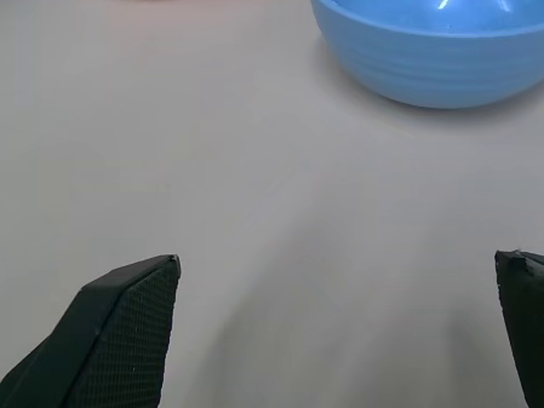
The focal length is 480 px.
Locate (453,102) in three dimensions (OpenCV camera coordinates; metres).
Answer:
(0.074, -0.042, 0.193)

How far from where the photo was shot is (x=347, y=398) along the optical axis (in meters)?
0.129

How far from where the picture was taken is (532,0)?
220 millimetres

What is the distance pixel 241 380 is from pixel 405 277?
0.061 metres

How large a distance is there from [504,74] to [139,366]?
163 mm

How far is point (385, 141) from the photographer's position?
7.70 inches

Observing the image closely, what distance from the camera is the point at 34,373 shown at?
62 millimetres

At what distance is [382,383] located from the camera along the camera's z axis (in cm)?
13.0

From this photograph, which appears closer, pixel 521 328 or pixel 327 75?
pixel 521 328

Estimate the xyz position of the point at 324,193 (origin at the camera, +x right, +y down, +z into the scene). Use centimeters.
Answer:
(2.0, -0.4, 18.3)

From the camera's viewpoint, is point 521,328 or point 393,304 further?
point 393,304

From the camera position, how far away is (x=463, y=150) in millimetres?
185

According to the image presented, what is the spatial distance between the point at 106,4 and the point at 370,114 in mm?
205

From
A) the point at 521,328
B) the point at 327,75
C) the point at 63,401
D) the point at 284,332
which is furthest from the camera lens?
the point at 327,75

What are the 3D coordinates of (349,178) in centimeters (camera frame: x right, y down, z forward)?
(3.0, -1.0, 18.5)

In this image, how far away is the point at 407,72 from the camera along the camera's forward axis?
188 mm

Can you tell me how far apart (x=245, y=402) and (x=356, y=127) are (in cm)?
12.2

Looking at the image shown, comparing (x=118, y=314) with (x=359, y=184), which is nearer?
(x=118, y=314)

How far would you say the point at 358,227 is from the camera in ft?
0.554

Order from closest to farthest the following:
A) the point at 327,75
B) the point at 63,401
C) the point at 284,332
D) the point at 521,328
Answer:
1. the point at 63,401
2. the point at 521,328
3. the point at 284,332
4. the point at 327,75

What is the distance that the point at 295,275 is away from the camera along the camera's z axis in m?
0.159

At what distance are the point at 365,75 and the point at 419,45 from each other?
3.6 cm
